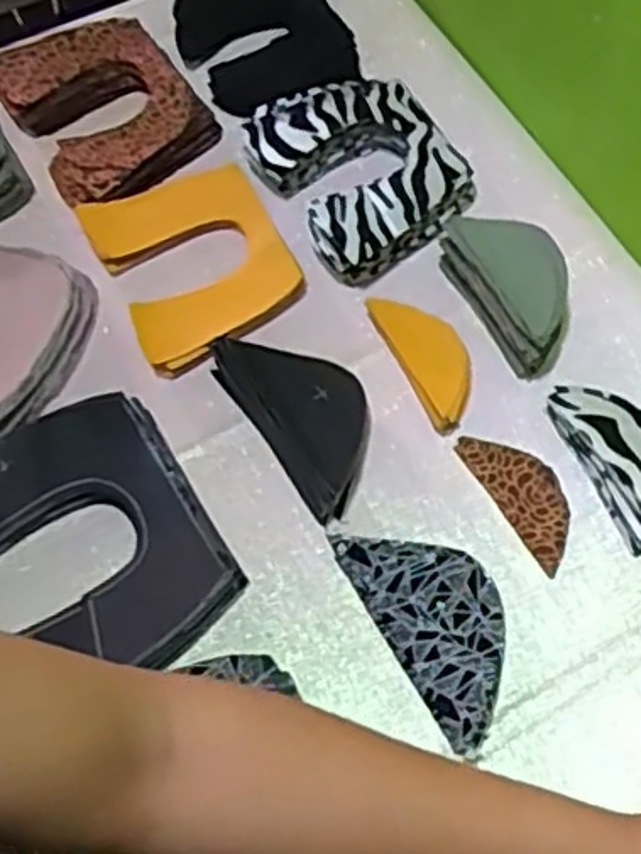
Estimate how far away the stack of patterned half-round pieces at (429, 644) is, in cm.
59.9
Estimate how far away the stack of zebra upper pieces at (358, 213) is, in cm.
73.7
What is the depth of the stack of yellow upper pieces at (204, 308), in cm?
71.3
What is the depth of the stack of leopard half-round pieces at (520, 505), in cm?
64.6
